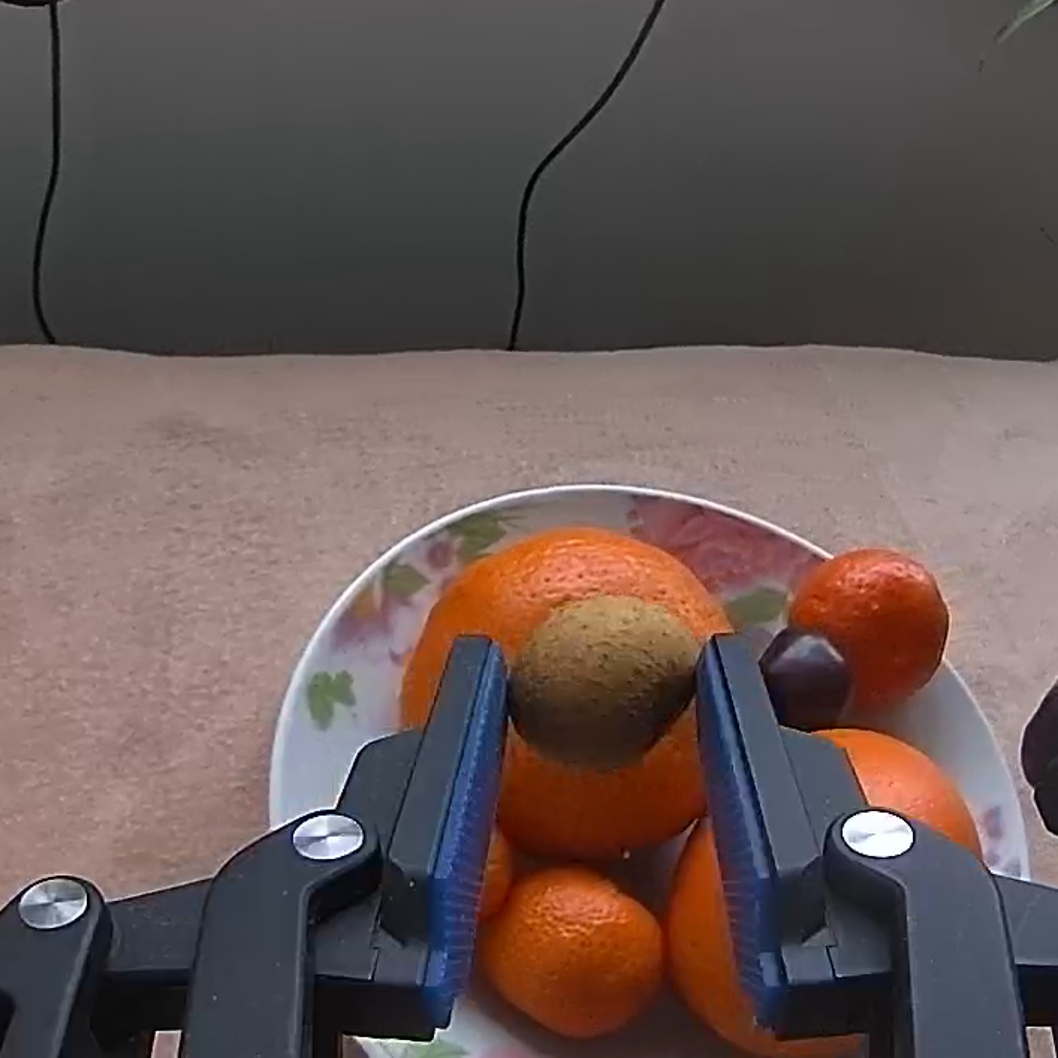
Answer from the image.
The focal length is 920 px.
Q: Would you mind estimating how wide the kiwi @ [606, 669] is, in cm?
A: Looks like 2.2 centimetres.
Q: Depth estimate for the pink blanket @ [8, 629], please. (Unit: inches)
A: Looks like 7.5 inches.
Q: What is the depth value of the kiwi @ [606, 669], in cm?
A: About 11.4 centimetres.
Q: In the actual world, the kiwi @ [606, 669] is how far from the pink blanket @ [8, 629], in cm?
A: It's about 16.8 centimetres.
